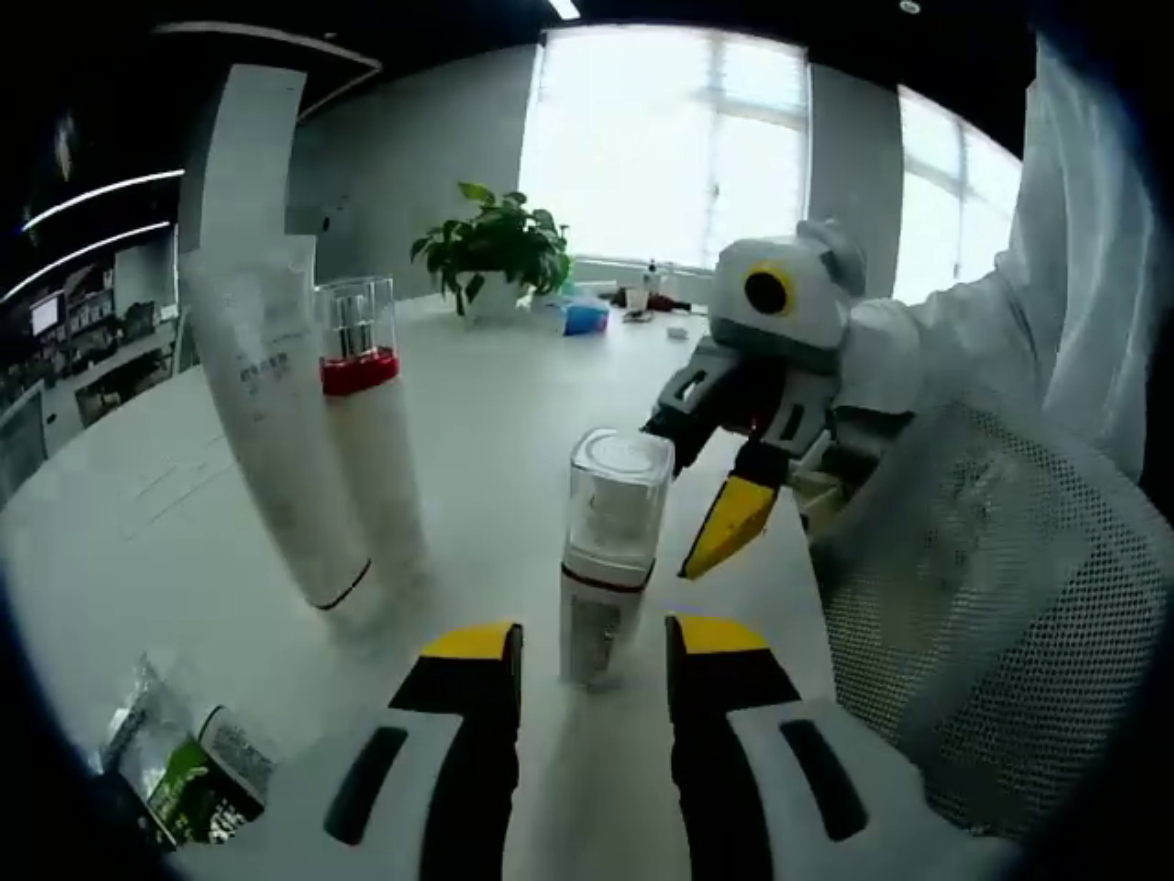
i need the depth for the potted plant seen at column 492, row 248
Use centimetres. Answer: 78.5 cm
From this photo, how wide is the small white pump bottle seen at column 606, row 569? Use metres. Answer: 0.027 m
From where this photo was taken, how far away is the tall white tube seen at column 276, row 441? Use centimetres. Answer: 10.4 cm
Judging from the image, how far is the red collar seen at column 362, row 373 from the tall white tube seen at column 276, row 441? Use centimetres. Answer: 5.0 cm
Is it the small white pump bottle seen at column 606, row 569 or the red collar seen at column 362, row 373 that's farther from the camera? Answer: the red collar
